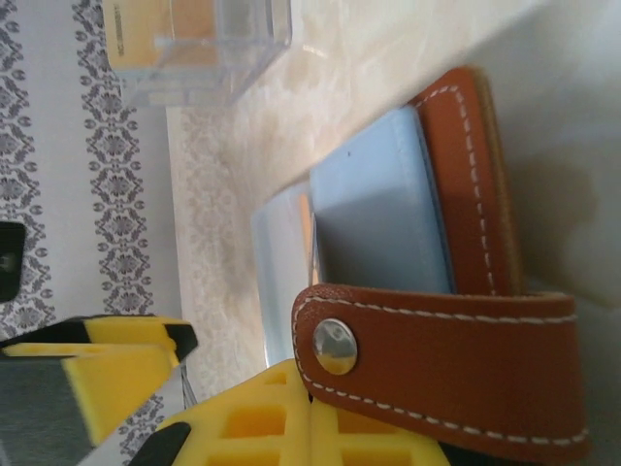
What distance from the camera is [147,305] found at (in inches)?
23.64

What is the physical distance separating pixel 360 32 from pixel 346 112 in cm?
2.5

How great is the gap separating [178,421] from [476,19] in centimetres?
10.0

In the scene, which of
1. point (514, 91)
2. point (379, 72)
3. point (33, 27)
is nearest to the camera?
point (514, 91)

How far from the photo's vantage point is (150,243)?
59.4 cm

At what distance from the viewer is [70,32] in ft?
1.71

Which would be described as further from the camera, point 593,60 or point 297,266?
point 297,266

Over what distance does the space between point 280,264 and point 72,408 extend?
0.314 ft

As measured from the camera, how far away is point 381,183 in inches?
3.25

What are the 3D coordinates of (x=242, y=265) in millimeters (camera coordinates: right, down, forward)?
(-47, 19, 262)

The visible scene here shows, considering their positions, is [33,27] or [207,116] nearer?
[207,116]

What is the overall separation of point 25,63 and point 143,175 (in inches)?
7.85

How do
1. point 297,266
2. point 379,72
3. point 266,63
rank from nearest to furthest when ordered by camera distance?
point 379,72
point 297,266
point 266,63

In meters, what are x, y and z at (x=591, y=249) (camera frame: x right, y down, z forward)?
(0.050, 0.002, 0.067)

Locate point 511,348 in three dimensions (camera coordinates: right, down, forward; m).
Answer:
(0.026, 0.014, 0.049)

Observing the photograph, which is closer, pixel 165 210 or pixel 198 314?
pixel 198 314

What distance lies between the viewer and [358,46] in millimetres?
121

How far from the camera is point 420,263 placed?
0.241 feet

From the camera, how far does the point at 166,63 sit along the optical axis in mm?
196

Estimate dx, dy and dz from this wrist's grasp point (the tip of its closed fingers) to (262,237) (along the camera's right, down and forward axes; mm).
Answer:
(-23, -35, 82)

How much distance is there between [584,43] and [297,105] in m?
0.11

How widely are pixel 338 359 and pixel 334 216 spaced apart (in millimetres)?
51

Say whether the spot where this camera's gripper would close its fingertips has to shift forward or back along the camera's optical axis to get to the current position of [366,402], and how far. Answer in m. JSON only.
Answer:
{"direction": "back", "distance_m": 0.031}

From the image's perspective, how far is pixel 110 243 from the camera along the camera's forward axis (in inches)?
22.37

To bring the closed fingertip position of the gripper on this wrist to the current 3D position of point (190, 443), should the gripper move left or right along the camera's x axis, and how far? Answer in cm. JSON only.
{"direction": "left", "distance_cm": 1.9}

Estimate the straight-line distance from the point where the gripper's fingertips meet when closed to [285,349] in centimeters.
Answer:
7.0

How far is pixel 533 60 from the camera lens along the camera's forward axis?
0.07 meters
